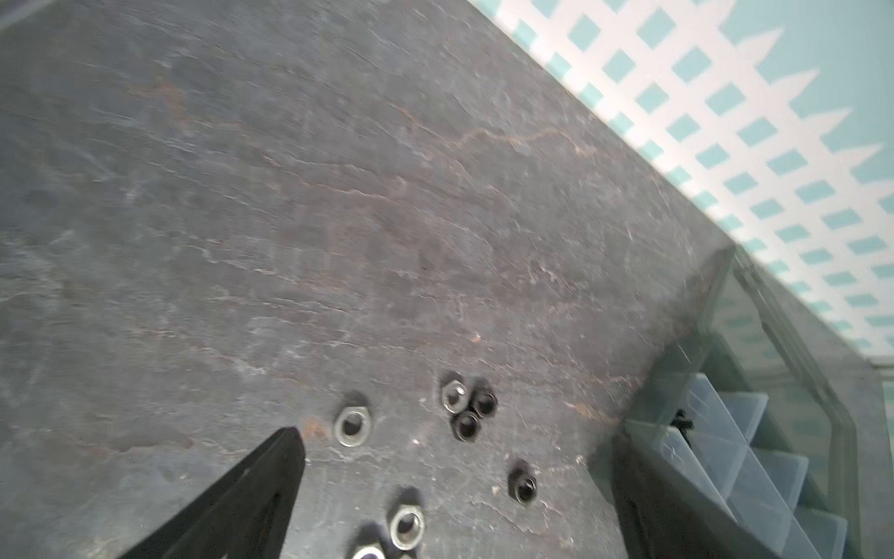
Tool tip moves 6 centimeters along its heading. Still short of the nut at (x=352, y=427) afterwards? Return a boolean. True
The nut at (x=352, y=427), relative to the gripper: left side or right side? Left.
